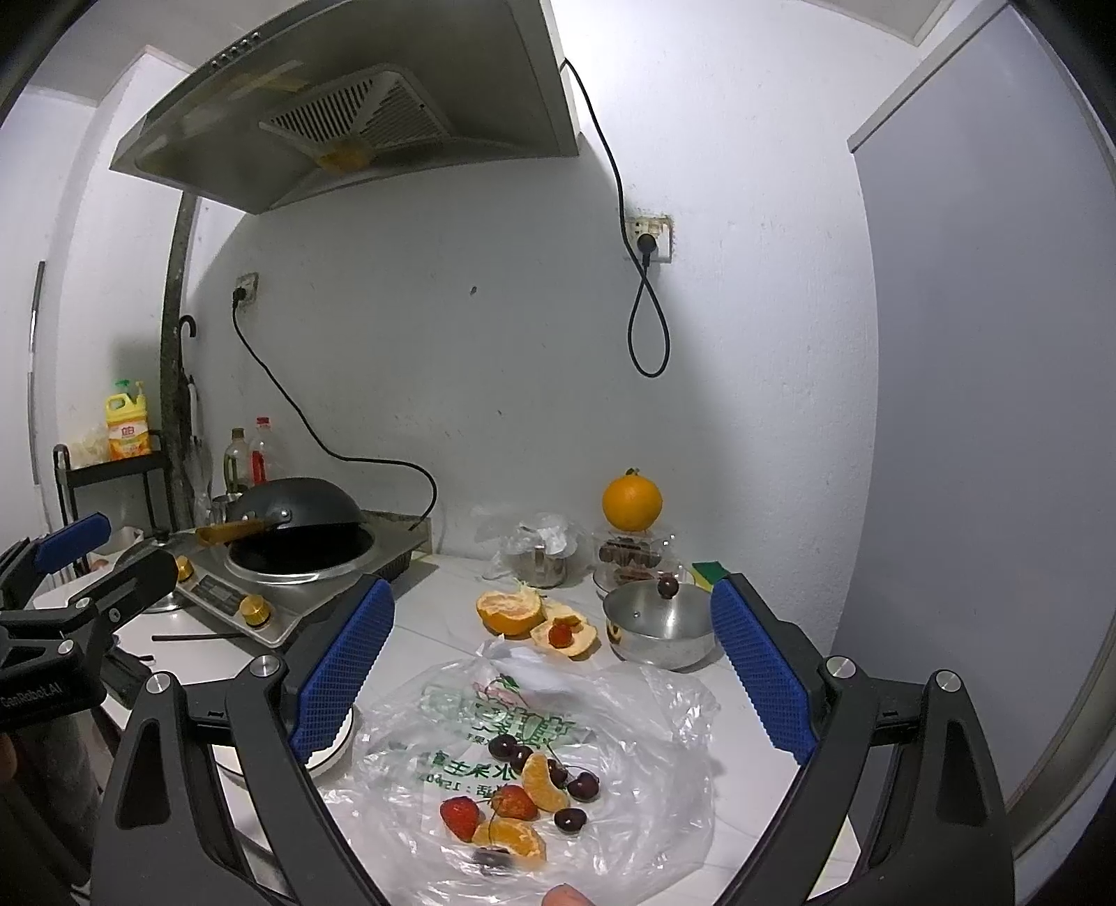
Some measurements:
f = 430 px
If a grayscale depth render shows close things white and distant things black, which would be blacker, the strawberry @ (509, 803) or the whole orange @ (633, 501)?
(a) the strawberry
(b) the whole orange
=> b
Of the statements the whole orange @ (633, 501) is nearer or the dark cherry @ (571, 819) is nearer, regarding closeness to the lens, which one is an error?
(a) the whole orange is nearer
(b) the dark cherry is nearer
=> a
